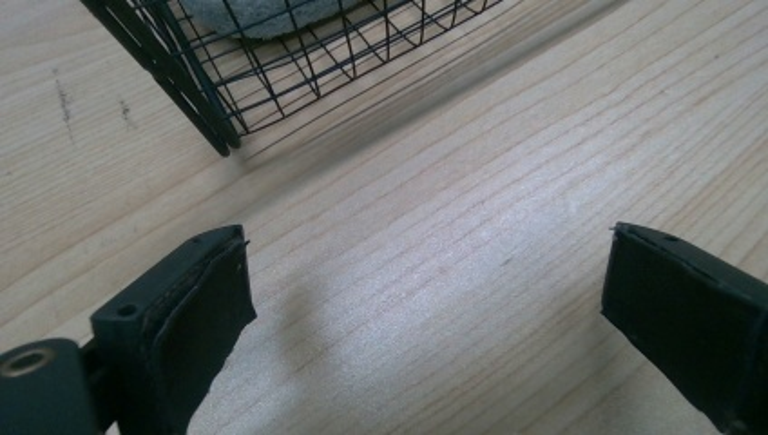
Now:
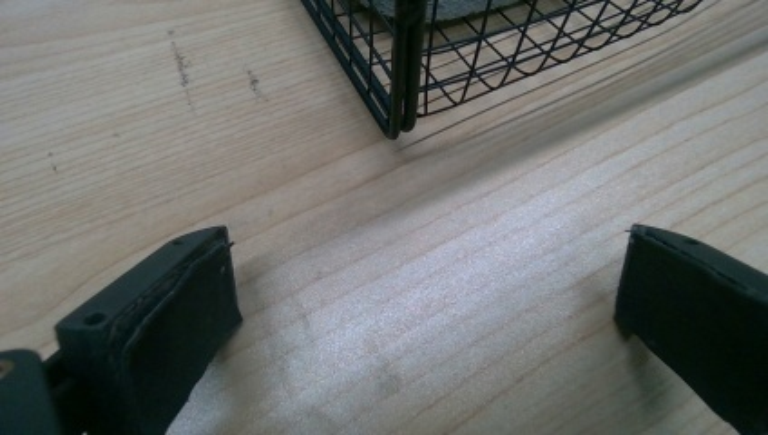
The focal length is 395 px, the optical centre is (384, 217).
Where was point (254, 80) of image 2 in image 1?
[126, 109]
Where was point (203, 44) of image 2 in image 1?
[83, 79]
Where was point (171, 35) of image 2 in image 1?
[55, 73]
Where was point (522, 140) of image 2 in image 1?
[352, 140]
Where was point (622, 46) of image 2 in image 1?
[457, 34]
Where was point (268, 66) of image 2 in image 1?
[138, 94]
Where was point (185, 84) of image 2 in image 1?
[67, 119]
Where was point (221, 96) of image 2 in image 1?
[98, 128]
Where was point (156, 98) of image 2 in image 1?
[43, 136]
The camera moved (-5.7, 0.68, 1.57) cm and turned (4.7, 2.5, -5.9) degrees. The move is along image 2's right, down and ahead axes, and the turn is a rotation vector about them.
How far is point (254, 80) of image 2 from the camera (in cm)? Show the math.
In image 1: (126, 109)
Lens distortion: small
With the camera's turn undone = (126, 109) rotated by (-4.7, -2.5, 5.9) degrees = (118, 114)
Shift in x = 118 − 254 = -136 px
Pixels from centre = 118 − 384 = -266 px
Depth = (focal length × move right − pixels from centre × move ahead) ÷ shift = (395 × (-5.7) − (-266) × 1.57) ÷ (-136) = (-2251.5 − (-417.62)) ÷ (-136) = -1833.88 ÷ (-136) = 13.5 cm
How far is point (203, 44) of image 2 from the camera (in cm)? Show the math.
In image 1: (83, 79)
Lens distortion: small
With the camera's turn undone = (83, 79) rotated by (-4.7, -2.5, 5.9) degrees = (78, 80)
Shift in x = 78 − 203 = -125 px
Pixels from centre = 78 − 384 = -306 px
Depth = (focal length × move right − pixels from centre × move ahead) ÷ shift = (395 × (-5.7) − (-306) × 1.57) ÷ (-125) = (-2251.5 − (-480.42)) ÷ (-125) = -1771.08 ÷ (-125) = 14.2 cm
